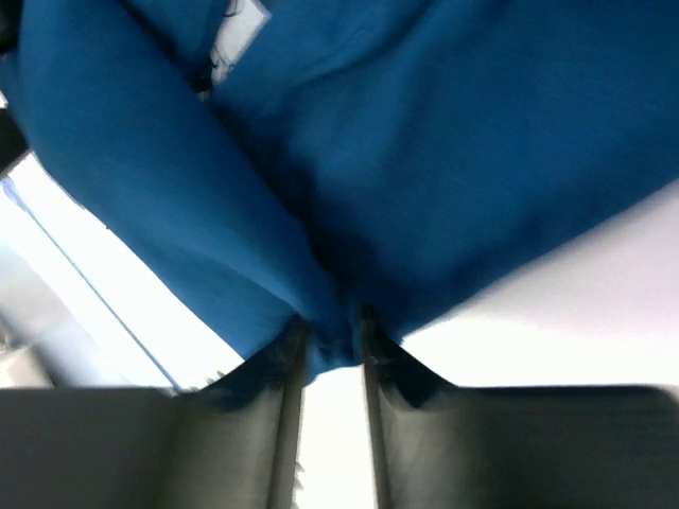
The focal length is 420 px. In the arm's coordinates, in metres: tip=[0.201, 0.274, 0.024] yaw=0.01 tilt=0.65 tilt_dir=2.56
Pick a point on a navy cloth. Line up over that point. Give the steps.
Navy cloth: at (441, 140)
Where the gripper would land: (332, 313)
Offset right in the image ≈ 0.029 m
Offset up in the image ≈ 0.063 m
Image right, in the arm's axes = (cos(yaw), sin(yaw)) = (cos(0.01), sin(0.01)) = (1.000, 0.010)
Image up, in the arm's axes = (-sin(yaw), cos(yaw)) = (-0.010, 1.000)
Move = offset right × image right + offset up × image up = 0.029 × (1.000, 0.010) + 0.063 × (-0.010, 1.000) = (0.028, 0.063) m
Goal = tip + move = (0.201, 0.274) + (0.028, 0.063) = (0.229, 0.337) m
Length of the move = √(0.028² + 0.063²) = 0.069 m
Lined up before the move (within 0.02 m)? 0.069 ≥ 0.02, so no
